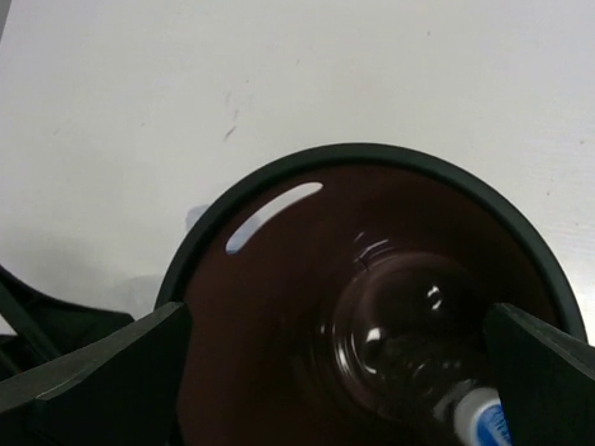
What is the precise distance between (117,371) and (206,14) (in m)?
0.54

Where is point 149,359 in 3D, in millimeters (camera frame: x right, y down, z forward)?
(-35, 33, 121)

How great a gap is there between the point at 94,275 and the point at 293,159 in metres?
0.41

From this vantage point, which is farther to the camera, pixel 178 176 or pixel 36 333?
pixel 178 176

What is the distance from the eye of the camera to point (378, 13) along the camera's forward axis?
50.0cm

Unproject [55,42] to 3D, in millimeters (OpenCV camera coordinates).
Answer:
(-292, -218, 639)

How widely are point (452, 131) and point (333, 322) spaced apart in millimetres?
206

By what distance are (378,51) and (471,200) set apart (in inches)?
13.01

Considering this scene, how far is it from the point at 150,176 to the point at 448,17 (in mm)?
348

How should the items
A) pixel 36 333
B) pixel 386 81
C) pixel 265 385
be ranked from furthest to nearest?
1. pixel 386 81
2. pixel 36 333
3. pixel 265 385

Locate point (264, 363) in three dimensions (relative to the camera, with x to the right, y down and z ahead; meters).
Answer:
(-0.021, 0.091, 0.323)

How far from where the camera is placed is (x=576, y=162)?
411 mm

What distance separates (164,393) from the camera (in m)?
0.13

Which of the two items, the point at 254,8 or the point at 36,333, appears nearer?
the point at 36,333

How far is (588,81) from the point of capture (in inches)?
16.50

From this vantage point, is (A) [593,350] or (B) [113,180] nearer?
(A) [593,350]

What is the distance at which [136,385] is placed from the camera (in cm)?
11.4

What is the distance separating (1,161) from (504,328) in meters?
0.66

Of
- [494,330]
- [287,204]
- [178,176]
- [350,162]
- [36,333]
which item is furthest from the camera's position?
[178,176]

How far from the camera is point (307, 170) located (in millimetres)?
232

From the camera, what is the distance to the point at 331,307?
1.391 feet

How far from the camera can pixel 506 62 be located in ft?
1.47

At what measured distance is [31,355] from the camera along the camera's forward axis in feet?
1.14
